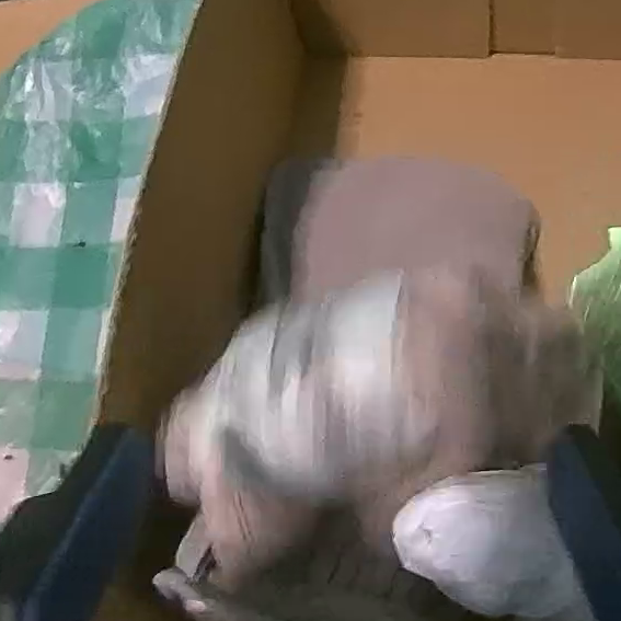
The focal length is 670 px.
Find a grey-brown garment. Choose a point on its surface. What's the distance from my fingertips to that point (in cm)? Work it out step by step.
Where the fingertips would meet: pixel (338, 428), depth ≈ 13.1 cm
Grey-brown garment: pixel (342, 223), depth ≈ 25.4 cm
Forward = object depth − fingertip depth = 25.4 − 13.1 = 12.3 cm
Right of the fingertips ≈ 0.1 cm
Down from the fingertips ≈ -4.6 cm
Total distance = √(forward² + right² + down²) = √(12.3² + 0.1² + (-4.6)²) = 13.1 cm
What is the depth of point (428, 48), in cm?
31.1
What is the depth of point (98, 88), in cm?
33.3
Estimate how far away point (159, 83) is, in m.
0.335
